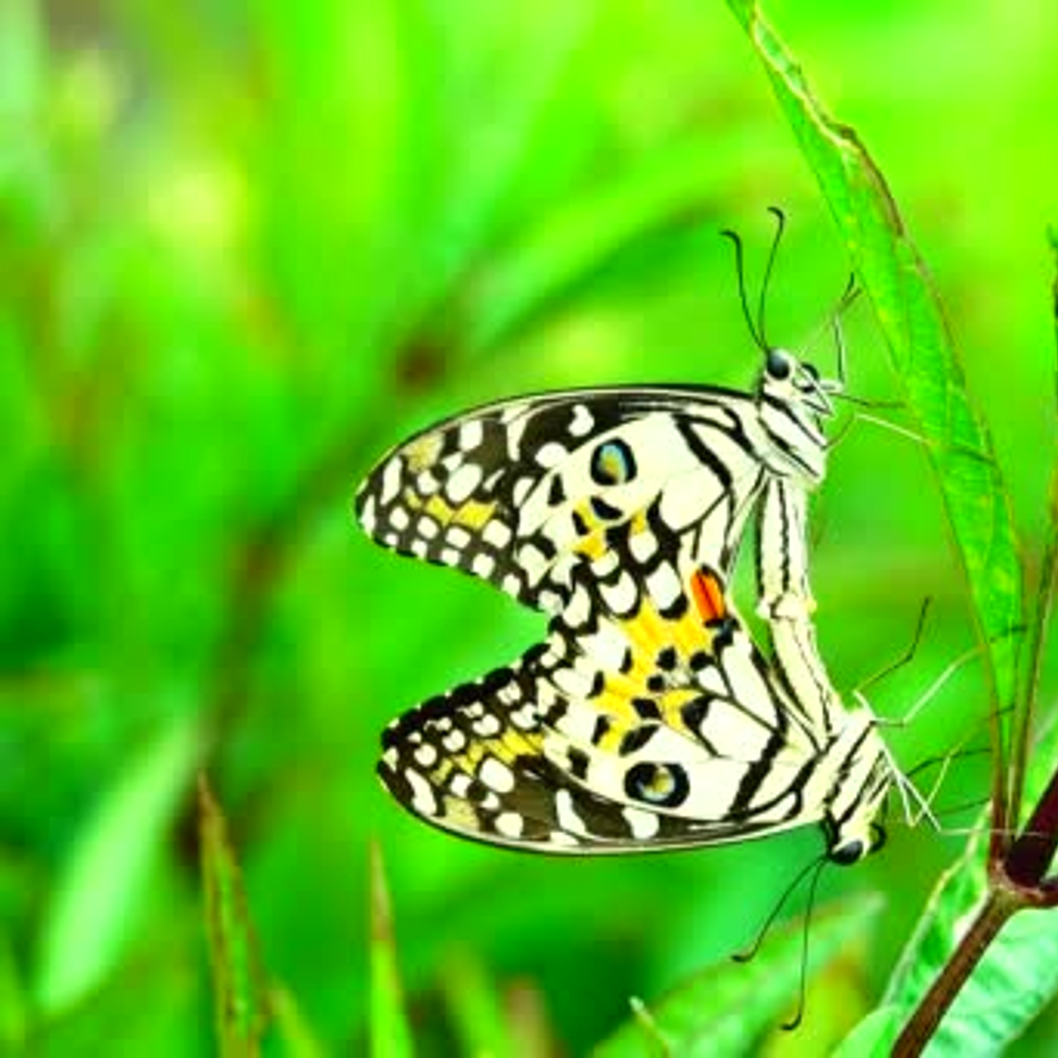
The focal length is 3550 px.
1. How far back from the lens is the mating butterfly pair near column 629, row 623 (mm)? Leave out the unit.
390
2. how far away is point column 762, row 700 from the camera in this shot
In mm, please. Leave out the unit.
395
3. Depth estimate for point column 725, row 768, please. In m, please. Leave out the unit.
0.39
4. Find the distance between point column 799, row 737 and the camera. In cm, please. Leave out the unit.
40
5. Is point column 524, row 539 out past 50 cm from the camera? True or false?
false
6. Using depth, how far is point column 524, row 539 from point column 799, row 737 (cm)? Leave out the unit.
4
